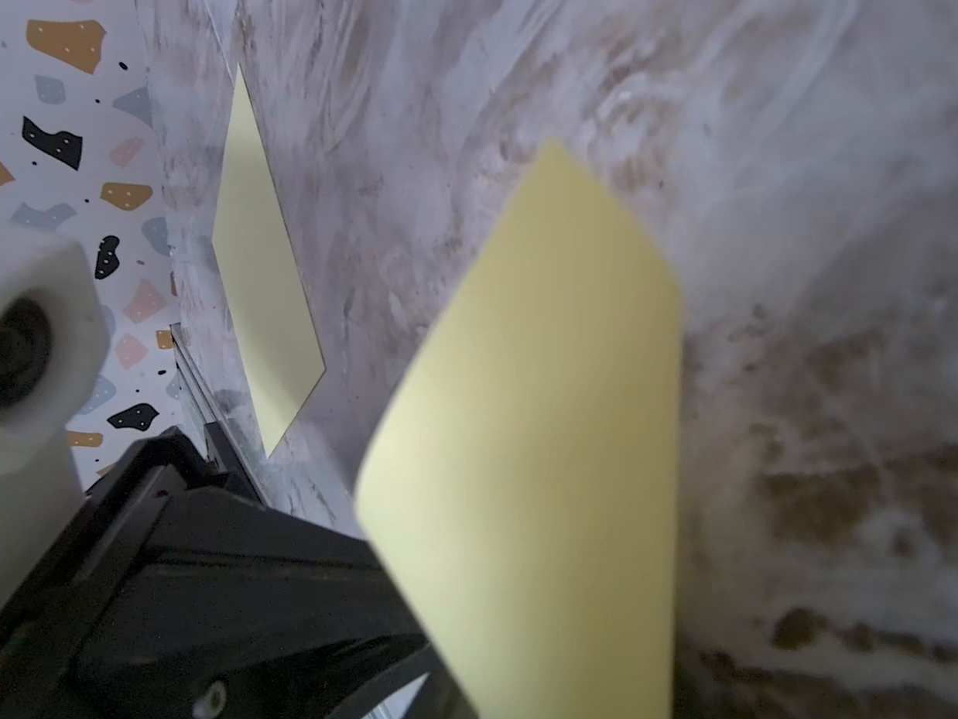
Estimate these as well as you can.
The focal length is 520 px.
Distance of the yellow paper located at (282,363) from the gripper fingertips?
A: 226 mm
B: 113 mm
A
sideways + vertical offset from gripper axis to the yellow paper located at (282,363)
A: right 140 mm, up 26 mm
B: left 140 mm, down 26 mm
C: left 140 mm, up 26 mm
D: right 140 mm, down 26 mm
B
